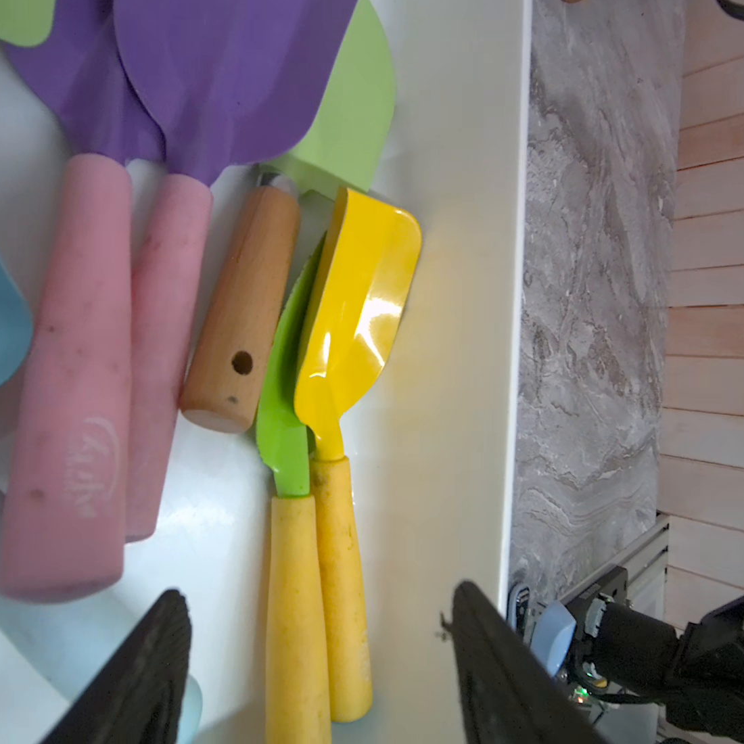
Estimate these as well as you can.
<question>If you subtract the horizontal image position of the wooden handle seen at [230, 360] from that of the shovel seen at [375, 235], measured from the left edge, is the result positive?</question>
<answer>yes</answer>
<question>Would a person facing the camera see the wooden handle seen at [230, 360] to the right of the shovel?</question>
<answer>yes</answer>
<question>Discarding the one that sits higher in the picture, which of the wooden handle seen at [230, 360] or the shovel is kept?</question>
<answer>the wooden handle</answer>
